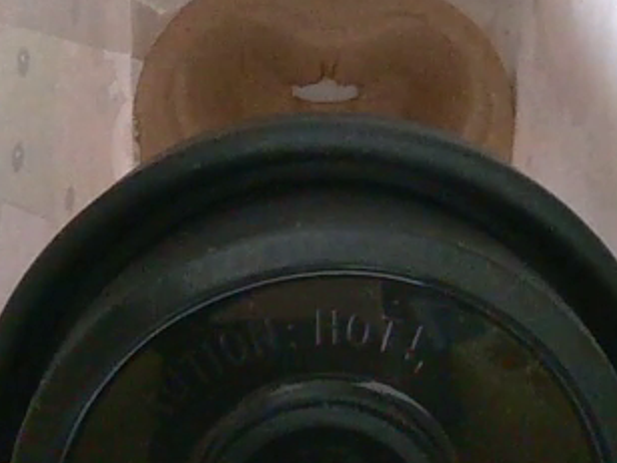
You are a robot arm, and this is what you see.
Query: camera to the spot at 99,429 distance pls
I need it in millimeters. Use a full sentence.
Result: The range from the camera to the spot at 99,429 is 80 millimetres.
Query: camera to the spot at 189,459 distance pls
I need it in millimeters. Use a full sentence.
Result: The range from the camera to the spot at 189,459 is 80 millimetres.
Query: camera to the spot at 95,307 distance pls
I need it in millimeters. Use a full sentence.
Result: The range from the camera to the spot at 95,307 is 82 millimetres.
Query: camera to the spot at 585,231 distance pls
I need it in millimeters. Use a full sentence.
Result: The range from the camera to the spot at 585,231 is 92 millimetres.
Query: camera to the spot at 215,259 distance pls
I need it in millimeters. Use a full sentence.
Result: The range from the camera to the spot at 215,259 is 77 millimetres.
